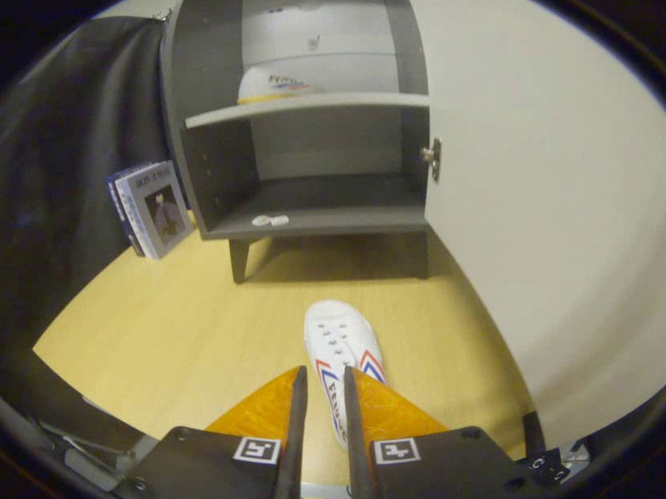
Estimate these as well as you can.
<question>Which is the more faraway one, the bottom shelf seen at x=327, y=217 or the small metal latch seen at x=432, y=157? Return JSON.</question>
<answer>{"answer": "bottom shelf"}</answer>
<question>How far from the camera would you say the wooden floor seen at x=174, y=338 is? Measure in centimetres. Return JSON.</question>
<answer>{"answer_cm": 35.1}</answer>
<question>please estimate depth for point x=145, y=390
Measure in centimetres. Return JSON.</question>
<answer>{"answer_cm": 25.2}</answer>
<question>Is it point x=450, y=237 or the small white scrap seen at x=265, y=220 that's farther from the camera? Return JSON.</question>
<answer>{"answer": "small white scrap seen at x=265, y=220"}</answer>
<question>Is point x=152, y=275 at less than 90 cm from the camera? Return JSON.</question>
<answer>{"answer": true}</answer>
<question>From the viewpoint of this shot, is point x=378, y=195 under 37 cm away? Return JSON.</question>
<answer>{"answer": false}</answer>
